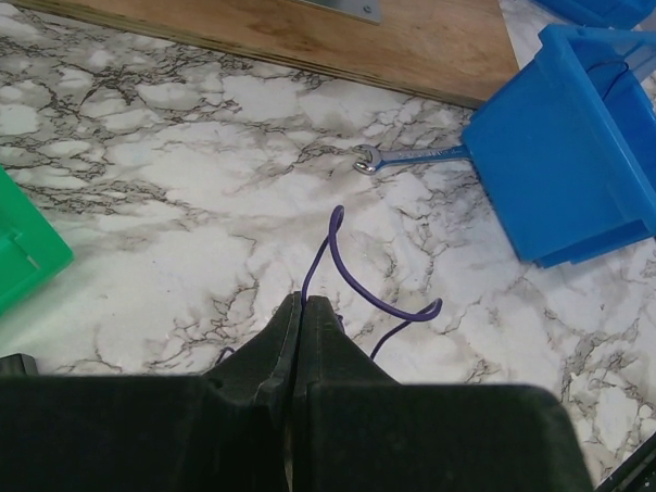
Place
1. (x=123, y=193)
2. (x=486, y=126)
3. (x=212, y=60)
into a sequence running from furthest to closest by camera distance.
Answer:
1. (x=486, y=126)
2. (x=212, y=60)
3. (x=123, y=193)

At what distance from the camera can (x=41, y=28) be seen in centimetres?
27.2

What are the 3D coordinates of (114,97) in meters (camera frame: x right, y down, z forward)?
(-0.138, -0.096, 0.274)

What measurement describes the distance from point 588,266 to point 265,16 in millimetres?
358

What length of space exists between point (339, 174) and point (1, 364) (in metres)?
0.230

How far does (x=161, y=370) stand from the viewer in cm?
22.6

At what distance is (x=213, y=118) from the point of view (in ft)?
0.973

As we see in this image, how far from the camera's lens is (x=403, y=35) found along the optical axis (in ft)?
1.289

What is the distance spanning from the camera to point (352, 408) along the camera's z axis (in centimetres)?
3.2

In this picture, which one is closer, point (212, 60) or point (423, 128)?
point (212, 60)

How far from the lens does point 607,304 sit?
38.5 centimetres

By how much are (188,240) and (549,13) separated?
1.824 feet

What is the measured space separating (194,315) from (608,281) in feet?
1.229

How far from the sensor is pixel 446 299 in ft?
1.040

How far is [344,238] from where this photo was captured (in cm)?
30.2

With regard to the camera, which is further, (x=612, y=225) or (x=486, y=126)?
(x=486, y=126)

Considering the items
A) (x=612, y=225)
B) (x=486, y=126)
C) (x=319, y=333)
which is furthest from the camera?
(x=486, y=126)

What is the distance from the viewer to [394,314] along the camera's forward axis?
0.966ft

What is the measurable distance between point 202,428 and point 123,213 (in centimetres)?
24.3

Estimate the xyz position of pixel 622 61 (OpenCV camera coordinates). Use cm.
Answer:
(25.4, -15.9, 36.6)

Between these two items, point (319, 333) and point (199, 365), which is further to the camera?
point (199, 365)

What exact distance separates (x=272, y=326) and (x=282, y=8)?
317 mm

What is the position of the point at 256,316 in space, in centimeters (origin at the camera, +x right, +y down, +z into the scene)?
(-4.3, 4.3, 25.7)
